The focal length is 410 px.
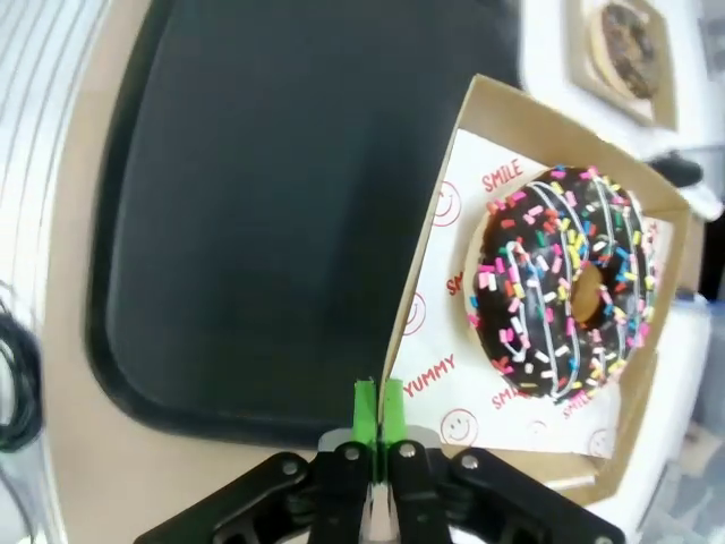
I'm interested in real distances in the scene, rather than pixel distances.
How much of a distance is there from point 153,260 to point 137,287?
0.020m

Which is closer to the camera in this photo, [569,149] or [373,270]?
[569,149]

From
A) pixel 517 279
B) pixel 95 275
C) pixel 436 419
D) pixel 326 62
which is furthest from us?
pixel 326 62

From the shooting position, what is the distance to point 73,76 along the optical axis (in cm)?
31.7

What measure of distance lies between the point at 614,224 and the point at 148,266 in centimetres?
24.1

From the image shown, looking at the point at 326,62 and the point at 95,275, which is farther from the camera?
the point at 326,62

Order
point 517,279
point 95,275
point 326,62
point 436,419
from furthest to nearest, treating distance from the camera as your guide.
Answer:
point 326,62 → point 95,275 → point 436,419 → point 517,279

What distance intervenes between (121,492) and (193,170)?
0.226 m

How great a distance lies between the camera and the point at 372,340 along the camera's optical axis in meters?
0.258

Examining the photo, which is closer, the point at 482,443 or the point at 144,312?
the point at 482,443

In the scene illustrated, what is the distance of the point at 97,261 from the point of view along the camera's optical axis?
0.211 meters

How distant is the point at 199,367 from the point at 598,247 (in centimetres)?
22.2

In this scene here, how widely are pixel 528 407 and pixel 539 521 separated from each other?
0.106 metres

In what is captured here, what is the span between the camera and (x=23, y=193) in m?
0.316

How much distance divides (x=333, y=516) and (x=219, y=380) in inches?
7.05

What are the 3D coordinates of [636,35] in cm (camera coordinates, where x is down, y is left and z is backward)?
(-22.3, -24.8, -26.3)

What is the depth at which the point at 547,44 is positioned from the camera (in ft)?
0.873

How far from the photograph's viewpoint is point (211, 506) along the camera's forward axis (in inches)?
3.17

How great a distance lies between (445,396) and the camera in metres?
0.164

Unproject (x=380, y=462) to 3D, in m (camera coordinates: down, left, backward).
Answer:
(0.053, -0.005, -0.112)

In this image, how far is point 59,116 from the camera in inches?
12.54

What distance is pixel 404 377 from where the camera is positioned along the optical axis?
0.524 feet

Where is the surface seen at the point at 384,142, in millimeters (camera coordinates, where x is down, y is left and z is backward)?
(-88, -14, -250)
